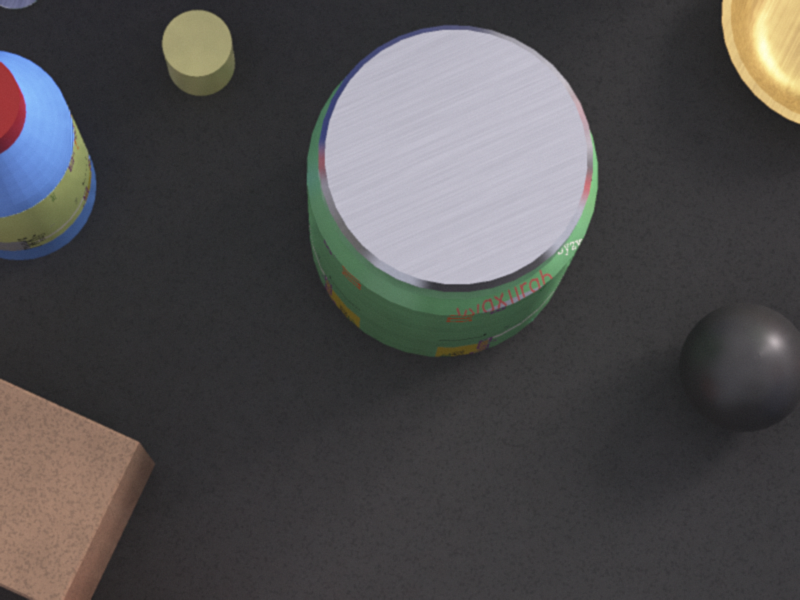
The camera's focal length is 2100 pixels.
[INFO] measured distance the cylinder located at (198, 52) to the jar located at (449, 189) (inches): 5
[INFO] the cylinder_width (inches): 1
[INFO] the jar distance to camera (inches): 24
